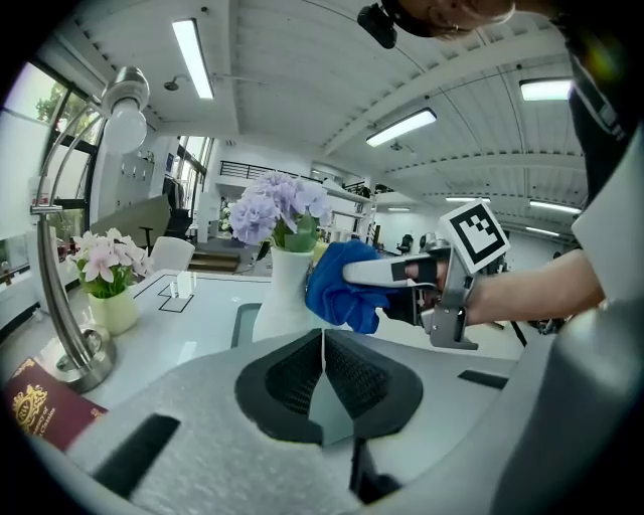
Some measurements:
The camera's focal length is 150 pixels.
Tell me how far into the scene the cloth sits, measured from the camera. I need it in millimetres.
184 mm.
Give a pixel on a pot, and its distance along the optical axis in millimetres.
[284, 293], 202 mm
